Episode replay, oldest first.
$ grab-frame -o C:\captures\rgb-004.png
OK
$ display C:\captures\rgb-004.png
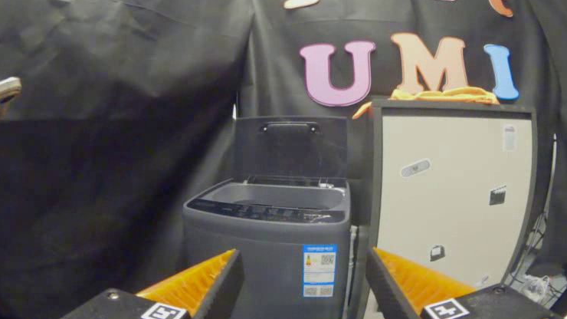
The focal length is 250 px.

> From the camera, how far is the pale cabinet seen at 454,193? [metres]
0.377 m
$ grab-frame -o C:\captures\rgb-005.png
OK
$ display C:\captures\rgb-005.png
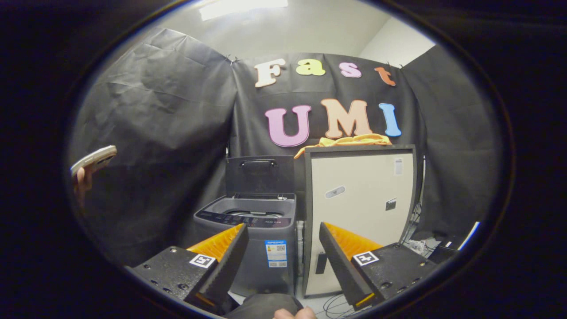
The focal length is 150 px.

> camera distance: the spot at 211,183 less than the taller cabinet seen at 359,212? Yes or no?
no
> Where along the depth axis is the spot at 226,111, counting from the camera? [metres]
0.800 m
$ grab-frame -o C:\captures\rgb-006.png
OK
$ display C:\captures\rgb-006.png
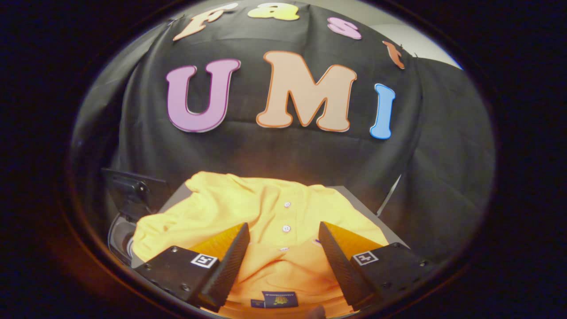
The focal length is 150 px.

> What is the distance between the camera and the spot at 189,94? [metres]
0.365 m
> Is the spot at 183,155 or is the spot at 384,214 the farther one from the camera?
the spot at 384,214
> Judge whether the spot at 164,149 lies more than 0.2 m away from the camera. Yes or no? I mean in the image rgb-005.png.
yes
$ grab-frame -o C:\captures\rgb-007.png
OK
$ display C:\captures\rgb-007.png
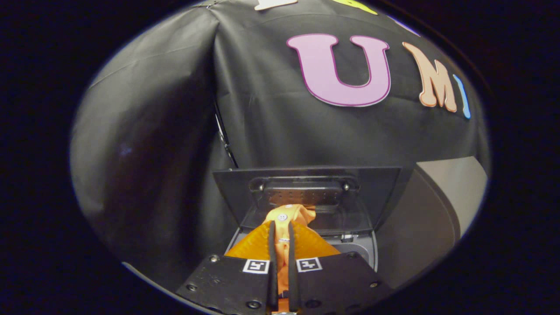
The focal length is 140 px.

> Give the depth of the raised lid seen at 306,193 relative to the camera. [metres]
0.232 m
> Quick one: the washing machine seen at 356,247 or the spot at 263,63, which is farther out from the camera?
the spot at 263,63
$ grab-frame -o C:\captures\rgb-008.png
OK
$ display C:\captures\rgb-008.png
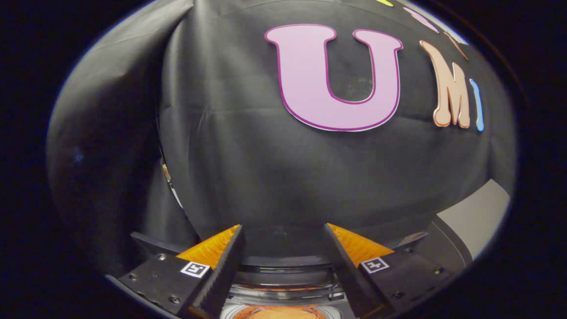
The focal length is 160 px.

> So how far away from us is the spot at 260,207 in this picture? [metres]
0.379 m
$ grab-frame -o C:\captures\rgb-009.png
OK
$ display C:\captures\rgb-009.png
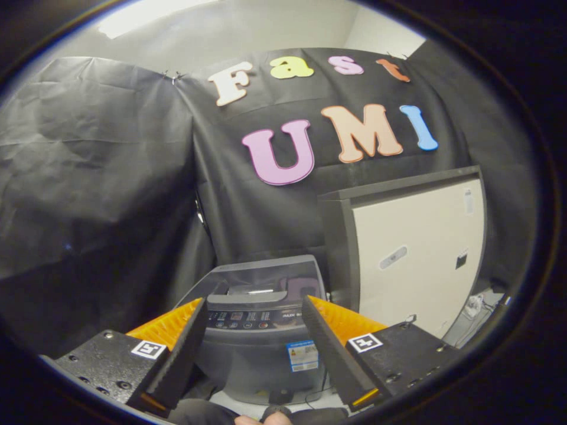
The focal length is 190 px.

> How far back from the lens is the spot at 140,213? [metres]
0.441 m
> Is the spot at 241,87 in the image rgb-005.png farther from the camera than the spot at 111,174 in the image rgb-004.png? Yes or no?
yes
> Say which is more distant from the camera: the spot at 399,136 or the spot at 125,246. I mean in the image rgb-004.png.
the spot at 125,246
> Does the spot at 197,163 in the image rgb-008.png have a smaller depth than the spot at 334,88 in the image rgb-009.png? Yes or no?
yes
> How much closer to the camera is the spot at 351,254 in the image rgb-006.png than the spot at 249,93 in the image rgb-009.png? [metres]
0.535 m
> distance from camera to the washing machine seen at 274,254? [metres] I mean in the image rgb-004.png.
0.451 m
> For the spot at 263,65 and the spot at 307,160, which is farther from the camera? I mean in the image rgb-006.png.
the spot at 307,160
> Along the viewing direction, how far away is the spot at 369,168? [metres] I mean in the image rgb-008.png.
0.344 m
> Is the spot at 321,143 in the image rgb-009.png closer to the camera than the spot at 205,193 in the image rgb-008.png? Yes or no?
no
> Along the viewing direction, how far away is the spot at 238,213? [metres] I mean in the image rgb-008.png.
0.377 m
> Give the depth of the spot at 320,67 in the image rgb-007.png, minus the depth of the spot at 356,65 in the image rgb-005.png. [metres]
-0.500 m
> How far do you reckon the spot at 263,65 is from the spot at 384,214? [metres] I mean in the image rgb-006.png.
1.189 m
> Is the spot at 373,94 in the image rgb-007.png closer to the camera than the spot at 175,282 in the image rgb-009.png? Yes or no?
yes
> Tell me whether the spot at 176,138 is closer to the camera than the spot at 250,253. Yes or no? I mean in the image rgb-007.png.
no
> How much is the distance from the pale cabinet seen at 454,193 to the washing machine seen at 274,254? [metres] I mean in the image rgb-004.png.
0.362 m
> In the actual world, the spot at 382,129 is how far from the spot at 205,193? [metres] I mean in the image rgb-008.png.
0.442 m
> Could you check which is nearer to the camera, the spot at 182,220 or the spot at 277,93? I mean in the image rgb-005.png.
the spot at 182,220
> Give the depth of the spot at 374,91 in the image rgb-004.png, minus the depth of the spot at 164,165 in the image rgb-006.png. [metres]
0.450 m
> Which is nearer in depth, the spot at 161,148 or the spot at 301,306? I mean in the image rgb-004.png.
the spot at 301,306
